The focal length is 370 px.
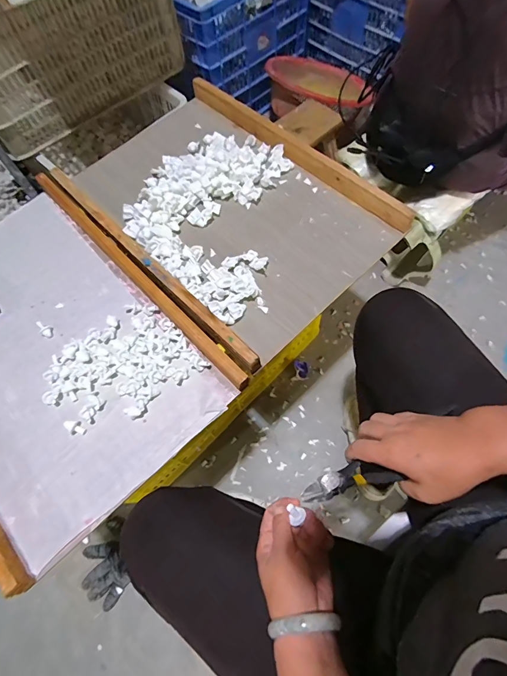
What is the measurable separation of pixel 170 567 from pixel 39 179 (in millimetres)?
701

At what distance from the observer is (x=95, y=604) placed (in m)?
0.79

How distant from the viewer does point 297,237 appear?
2.213 ft

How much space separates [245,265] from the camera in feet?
2.09

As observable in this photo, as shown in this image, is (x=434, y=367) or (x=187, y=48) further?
(x=187, y=48)

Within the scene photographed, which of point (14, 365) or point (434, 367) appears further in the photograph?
point (14, 365)

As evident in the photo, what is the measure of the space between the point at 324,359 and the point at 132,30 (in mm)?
964

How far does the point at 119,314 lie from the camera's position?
62.0 cm

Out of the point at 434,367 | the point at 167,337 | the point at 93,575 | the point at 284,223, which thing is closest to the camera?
the point at 434,367

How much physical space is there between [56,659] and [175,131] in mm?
1162

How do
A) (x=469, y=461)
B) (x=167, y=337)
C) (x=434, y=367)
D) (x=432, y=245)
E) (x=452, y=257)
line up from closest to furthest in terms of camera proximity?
(x=469, y=461) < (x=434, y=367) < (x=167, y=337) < (x=432, y=245) < (x=452, y=257)

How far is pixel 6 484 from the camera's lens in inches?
20.47

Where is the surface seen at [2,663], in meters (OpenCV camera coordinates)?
(-0.525, 0.682, 0.762)

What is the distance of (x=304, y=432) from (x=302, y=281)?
0.44m

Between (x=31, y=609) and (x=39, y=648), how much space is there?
7.5 centimetres

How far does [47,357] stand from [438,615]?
23.74 inches

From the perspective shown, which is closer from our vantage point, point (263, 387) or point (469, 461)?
point (469, 461)

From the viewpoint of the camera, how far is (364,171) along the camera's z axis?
0.94 meters

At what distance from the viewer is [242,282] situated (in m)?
0.62

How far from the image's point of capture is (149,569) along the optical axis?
422 mm

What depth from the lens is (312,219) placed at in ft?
2.23

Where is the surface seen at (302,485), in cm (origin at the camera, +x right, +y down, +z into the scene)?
(11.7, 35.2, 87.0)

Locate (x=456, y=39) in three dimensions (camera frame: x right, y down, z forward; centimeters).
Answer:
(35.0, -51.3, 63.2)
